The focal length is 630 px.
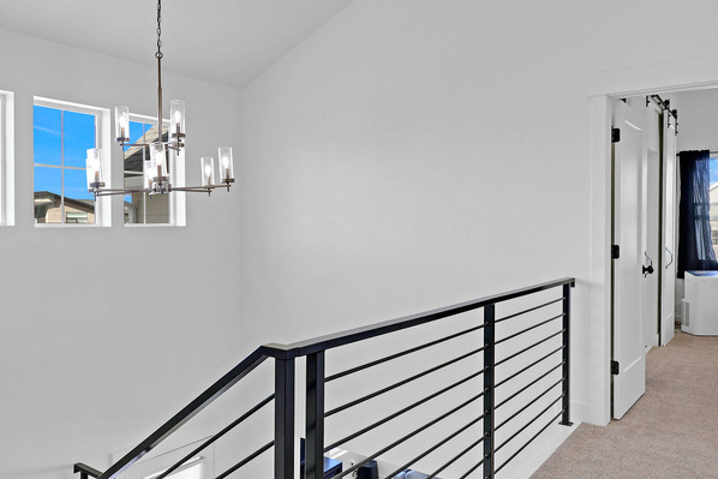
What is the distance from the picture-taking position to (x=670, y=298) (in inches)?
262

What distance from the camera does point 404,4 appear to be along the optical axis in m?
4.70

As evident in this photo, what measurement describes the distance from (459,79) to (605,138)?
1.09 meters

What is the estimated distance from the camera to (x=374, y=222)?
492 centimetres

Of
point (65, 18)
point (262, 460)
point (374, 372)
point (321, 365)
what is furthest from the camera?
point (262, 460)

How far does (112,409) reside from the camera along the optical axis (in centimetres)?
483

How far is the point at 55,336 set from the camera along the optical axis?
442 centimetres

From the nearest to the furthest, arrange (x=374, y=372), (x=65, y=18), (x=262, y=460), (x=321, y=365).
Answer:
(x=321, y=365) → (x=65, y=18) → (x=374, y=372) → (x=262, y=460)

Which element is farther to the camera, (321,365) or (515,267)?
(515,267)

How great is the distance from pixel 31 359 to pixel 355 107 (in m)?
3.02

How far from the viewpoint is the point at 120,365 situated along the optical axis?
4885 millimetres

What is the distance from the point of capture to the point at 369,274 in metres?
4.98

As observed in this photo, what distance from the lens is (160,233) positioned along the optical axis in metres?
5.19

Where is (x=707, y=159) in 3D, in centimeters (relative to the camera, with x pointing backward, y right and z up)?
(-722, 384, 89)

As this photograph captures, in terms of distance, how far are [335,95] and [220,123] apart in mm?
1213

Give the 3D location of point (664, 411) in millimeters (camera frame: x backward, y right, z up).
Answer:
(-4137, 1922, -1085)

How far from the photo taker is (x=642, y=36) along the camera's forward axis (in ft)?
12.3

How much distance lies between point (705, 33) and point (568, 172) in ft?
3.36

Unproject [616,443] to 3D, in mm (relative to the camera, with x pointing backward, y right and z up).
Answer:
(-3524, 1384, -1103)

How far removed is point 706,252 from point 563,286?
4.35 meters

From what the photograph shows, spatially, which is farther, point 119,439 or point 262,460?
point 262,460

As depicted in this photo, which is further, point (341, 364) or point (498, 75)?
point (341, 364)

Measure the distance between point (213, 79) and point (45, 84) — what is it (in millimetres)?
1535
